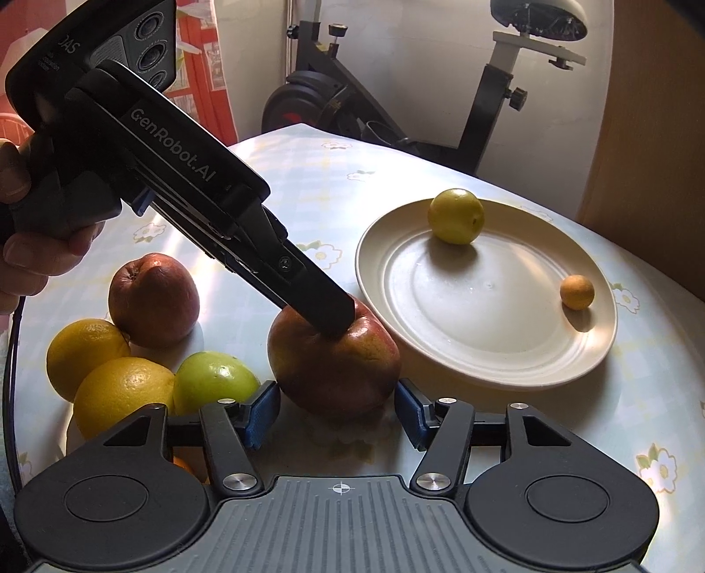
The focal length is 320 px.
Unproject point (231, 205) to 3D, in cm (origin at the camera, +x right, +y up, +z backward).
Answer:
(-2.8, 2.7, -8.1)

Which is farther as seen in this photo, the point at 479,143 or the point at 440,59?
the point at 440,59

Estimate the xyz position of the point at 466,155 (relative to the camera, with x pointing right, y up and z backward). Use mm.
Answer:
(305, 362, -679)

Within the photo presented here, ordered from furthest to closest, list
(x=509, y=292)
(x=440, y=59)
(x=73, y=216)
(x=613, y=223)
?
1. (x=440, y=59)
2. (x=613, y=223)
3. (x=509, y=292)
4. (x=73, y=216)

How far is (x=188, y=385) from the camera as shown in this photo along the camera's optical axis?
0.457ft

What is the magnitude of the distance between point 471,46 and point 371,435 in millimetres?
1052

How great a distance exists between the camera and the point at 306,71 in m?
0.820

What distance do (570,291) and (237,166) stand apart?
0.738 ft

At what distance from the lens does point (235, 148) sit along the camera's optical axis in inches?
19.83

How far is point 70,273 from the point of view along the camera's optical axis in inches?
11.49

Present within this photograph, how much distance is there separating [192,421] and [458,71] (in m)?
1.098

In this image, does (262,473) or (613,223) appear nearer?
(262,473)

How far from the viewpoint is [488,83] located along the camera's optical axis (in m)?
0.526

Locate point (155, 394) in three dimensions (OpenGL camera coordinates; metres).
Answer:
(-0.089, -0.042, -0.139)

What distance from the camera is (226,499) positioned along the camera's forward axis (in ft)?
0.177

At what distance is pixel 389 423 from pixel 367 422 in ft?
0.038

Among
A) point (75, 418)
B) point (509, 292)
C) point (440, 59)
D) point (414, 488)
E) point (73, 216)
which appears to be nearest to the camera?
point (414, 488)

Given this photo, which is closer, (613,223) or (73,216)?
(73,216)

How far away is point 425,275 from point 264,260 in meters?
0.162

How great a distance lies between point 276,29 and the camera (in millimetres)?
957

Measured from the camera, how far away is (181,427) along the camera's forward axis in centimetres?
8.3

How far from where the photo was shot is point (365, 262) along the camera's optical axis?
0.228m

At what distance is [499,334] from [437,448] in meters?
0.152
